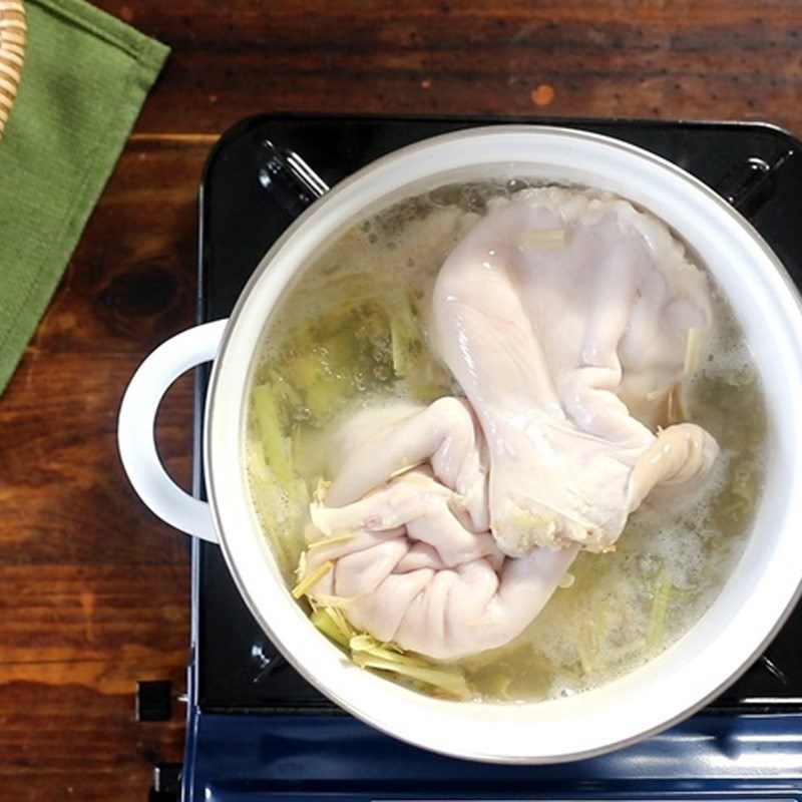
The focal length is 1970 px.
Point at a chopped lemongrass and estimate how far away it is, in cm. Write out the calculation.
Location: (420, 675)
Opposite edges: (354, 656), (472, 693)
Span in pixels = √((472 − 354)² + (693 − 656)²) = 124 px
True span ≈ 4.9 cm
Depth = focal length × true span ÷ span in pixels = 1970 × 4.9 ÷ 124 = 77.8 cm
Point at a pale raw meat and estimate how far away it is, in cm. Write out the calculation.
Location: (516, 429)
Opposite edges: (380, 638), (653, 221)
Span in pixels = √((653 − 380)² + (638 − 221)²) = 498 px
True span ≈ 19.7 cm
Depth = focal length × true span ÷ span in pixels = 1970 × 19.7 ÷ 498 = 77.9 cm
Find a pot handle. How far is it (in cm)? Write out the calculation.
Location: (145, 428)
Opposite edges: (159, 516), (171, 338)
Span in pixels = √((171 − 159)² + (516 − 338)²) = 178 px
True span ≈ 6.7 cm
Depth = focal length × true span ÷ span in pixels = 1970 × 6.7 ÷ 178 = 74.2 cm
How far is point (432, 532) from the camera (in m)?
0.773
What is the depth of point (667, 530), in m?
0.805
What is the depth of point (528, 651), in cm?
80.1
